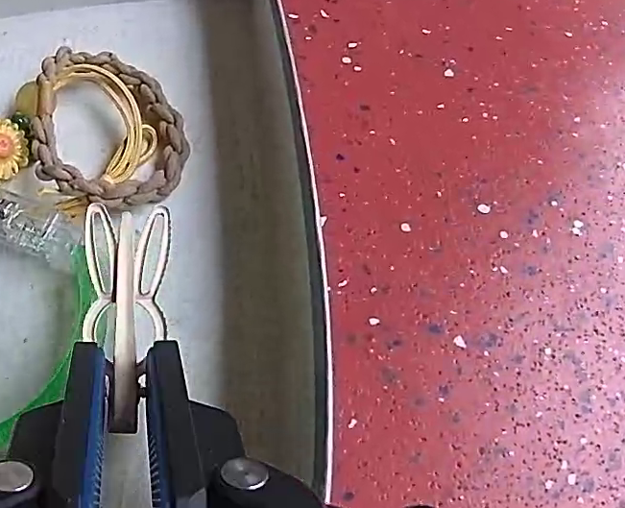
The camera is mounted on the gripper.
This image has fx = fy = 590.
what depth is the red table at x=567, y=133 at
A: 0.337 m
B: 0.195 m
B: 0.195 m
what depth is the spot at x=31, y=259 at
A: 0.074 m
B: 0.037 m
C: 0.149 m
C: 0.149 m
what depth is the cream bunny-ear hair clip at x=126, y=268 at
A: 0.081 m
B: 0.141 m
B: 0.141 m
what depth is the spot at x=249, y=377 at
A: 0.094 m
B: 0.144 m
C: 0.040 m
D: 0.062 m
B: 0.144 m
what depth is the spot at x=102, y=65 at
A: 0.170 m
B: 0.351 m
A: 0.170 m
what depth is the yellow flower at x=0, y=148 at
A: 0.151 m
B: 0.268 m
A: 0.151 m
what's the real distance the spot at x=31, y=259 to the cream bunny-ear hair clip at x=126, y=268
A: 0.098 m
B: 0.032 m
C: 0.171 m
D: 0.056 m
B: 0.032 m
